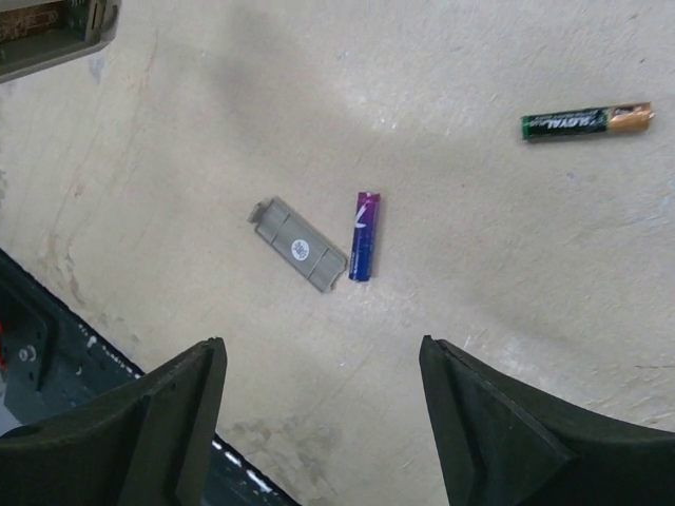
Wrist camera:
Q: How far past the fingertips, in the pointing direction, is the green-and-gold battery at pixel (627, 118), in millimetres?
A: Approx. 66 millimetres.
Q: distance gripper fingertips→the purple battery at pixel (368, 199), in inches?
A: Approx. 3 inches.
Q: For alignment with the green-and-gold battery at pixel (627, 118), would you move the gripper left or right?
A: Right.
